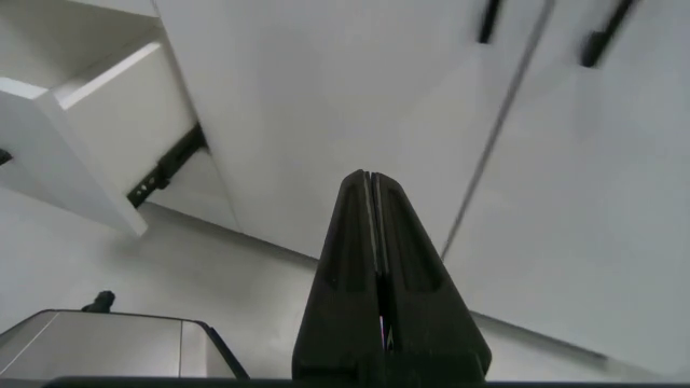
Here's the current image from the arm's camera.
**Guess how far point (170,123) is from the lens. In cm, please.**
49

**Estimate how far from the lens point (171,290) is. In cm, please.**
74

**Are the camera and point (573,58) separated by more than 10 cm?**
Yes

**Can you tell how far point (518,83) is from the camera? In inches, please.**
13

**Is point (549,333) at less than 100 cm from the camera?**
Yes

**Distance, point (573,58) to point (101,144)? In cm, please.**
49

